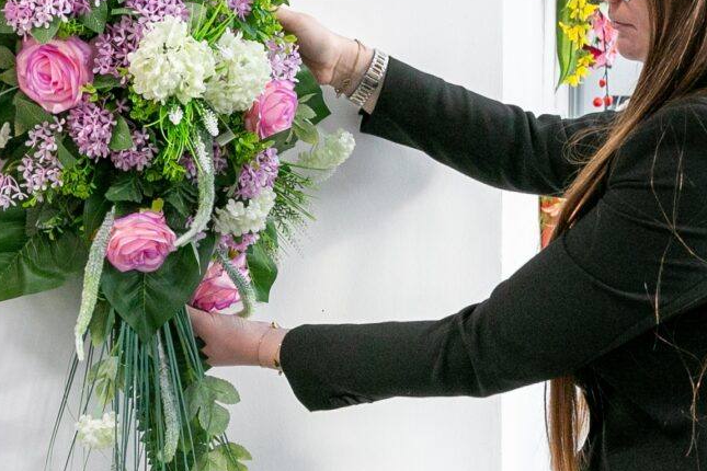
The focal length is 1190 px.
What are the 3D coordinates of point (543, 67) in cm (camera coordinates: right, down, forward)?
(40, -36, 258)

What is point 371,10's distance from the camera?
1.58 m

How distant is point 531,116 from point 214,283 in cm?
49

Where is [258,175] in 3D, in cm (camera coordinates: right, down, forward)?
(-11, -7, 137)

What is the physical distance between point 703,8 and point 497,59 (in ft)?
1.06

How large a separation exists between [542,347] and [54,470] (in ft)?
2.12

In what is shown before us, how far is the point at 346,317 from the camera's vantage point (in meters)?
1.60

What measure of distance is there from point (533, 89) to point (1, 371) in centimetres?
123

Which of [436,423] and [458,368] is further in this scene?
[436,423]

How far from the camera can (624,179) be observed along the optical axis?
130 centimetres

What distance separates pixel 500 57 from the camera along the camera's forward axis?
5.24ft

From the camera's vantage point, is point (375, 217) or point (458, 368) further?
point (375, 217)

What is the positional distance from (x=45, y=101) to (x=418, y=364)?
505 millimetres

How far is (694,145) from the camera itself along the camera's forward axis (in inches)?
50.4

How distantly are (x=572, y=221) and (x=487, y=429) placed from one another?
1.15 ft

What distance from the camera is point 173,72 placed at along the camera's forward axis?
121cm

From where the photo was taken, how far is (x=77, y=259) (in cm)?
141

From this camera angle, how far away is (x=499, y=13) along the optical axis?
62.5 inches

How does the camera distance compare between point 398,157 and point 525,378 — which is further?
point 398,157

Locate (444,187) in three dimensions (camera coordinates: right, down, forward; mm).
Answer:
(119, -65, 1616)

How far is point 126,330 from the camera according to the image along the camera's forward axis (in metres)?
1.39
